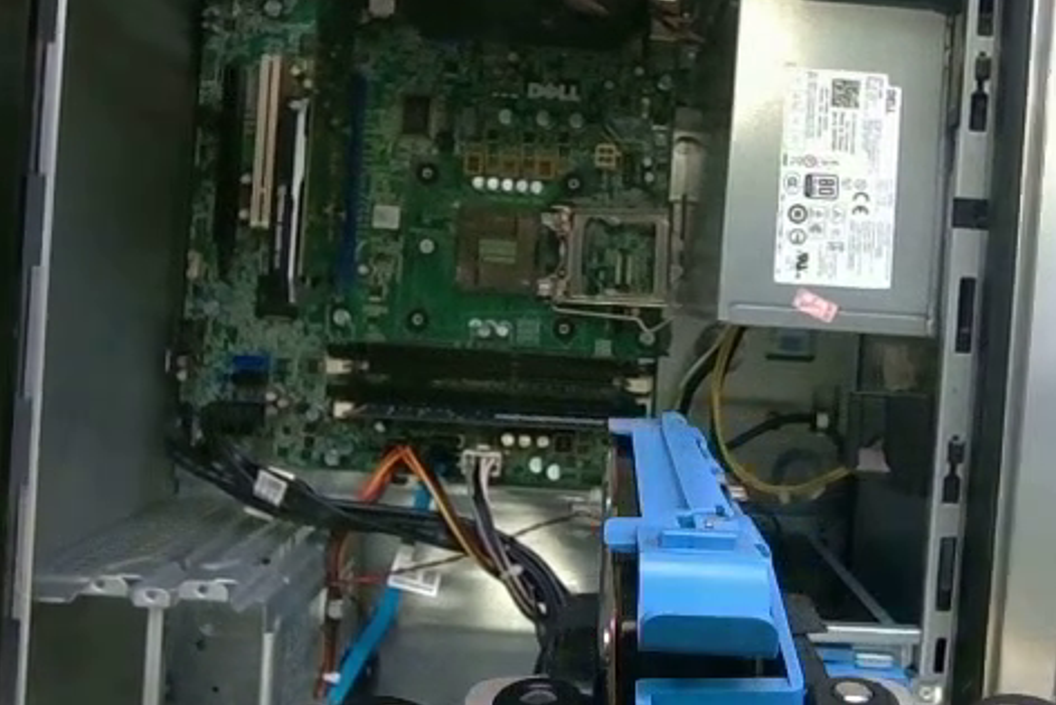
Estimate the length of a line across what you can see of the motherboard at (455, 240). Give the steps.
Physical size ≈ 24.6 cm
Edges: (191, 218), (672, 259)
Apparent size = √((672 - 191)² + (259 - 218)²) = 483 px
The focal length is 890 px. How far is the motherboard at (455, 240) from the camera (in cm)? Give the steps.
Depth = focal length × physical size / apparent size = 890 × 24.6 / 483 = 45.3 cm
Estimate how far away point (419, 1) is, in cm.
34.9
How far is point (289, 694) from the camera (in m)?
0.353
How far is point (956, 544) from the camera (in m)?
0.312
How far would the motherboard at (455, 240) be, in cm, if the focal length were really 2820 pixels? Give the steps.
Depth = focal length × physical size / apparent size = 2820 × 24.6 / 483 = 143.6 cm
